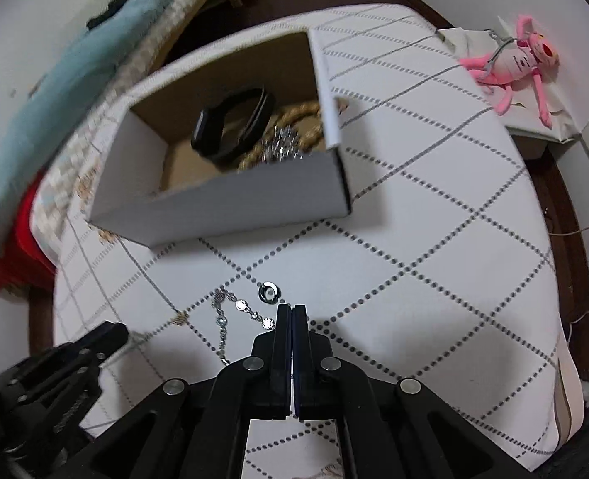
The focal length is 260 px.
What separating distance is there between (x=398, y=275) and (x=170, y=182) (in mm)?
210

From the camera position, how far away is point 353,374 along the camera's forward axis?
2.74 inches

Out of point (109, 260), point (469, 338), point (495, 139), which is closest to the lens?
point (469, 338)

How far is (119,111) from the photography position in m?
0.335

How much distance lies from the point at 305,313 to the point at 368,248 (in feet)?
0.214

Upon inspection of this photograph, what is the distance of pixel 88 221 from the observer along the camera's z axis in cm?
14.2

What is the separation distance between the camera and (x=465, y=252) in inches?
5.25

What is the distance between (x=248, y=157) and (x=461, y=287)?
0.175 m

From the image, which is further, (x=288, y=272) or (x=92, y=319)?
(x=92, y=319)

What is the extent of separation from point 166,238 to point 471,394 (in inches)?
9.52

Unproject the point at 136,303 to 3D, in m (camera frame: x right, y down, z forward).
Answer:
(-0.143, 0.057, 0.194)

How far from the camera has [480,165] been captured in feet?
0.470

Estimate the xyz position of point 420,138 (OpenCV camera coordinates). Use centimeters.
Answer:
(9.3, -7.5, 16.3)

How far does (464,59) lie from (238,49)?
21.9cm

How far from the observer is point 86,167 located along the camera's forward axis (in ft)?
1.034

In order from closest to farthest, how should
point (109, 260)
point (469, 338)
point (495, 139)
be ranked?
1. point (469, 338)
2. point (495, 139)
3. point (109, 260)

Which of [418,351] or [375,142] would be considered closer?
[418,351]

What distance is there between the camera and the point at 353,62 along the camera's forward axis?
206 millimetres

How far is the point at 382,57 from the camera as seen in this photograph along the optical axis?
0.199 meters

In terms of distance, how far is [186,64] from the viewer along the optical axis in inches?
11.99

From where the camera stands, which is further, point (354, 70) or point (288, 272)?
point (354, 70)

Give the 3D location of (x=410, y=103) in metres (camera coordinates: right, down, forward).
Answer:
(0.096, -0.113, 0.174)

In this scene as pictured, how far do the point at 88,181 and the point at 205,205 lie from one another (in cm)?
31.9
